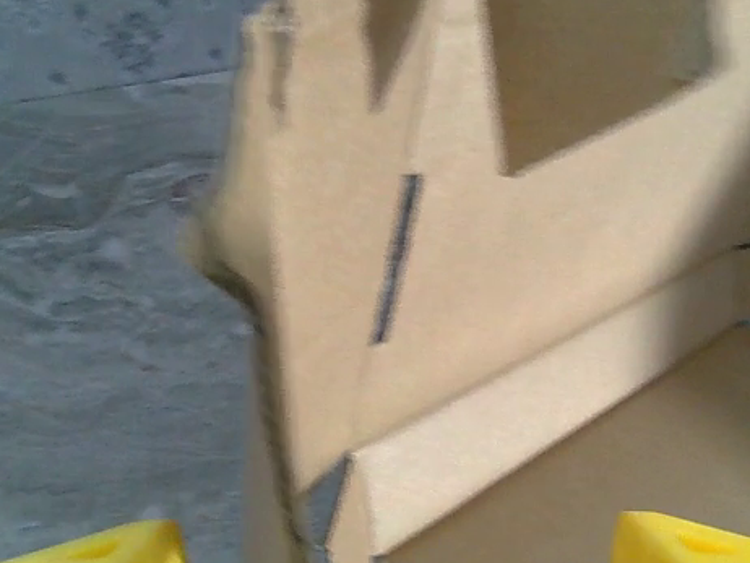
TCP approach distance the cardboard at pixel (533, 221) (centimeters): 13.0
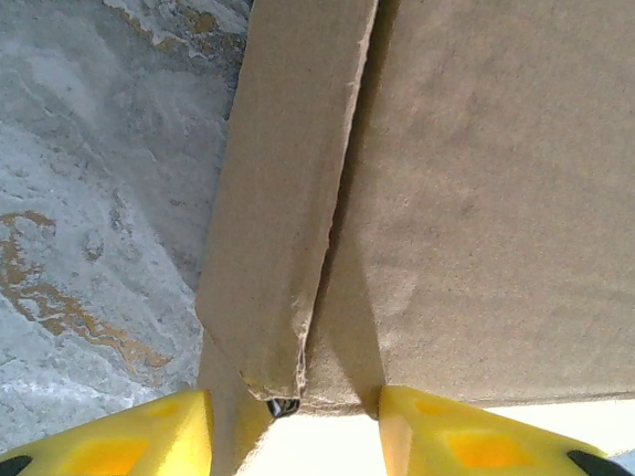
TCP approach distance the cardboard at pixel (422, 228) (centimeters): 1.4
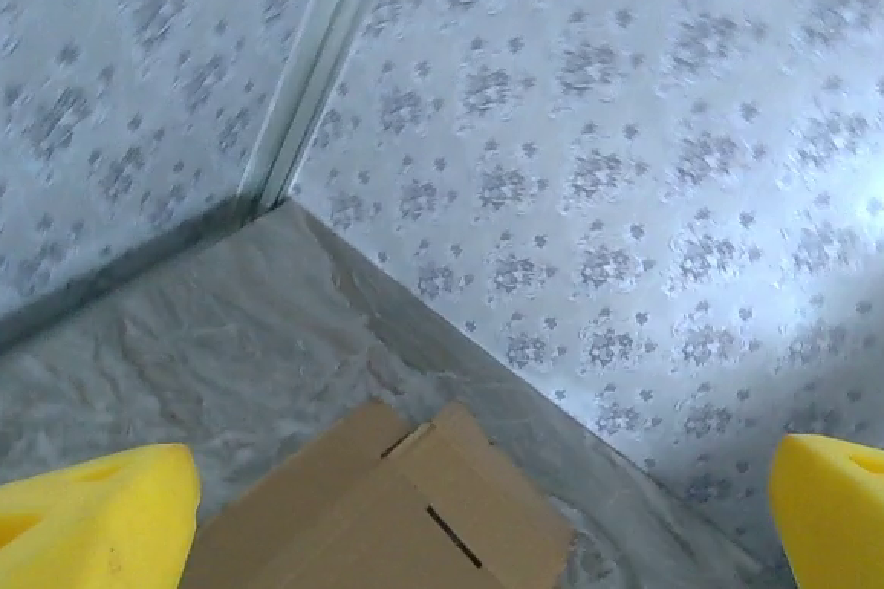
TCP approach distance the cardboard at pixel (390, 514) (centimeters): 24.3
